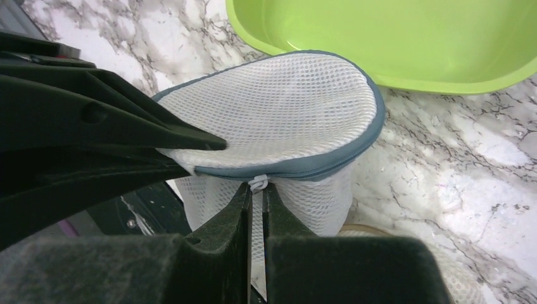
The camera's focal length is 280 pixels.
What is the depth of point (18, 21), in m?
0.467
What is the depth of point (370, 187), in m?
0.293
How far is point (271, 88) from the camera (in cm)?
19.7
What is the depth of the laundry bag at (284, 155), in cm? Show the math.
Physical size ~ 14.3 cm
Endpoints: (182, 196), (384, 115)
Size in the image = sqrt((384 - 182)**2 + (196 - 115)**2) = 218 px
Depth = focal length * physical size / size in the image = 280 * 14.3 / 218 = 18.4 cm
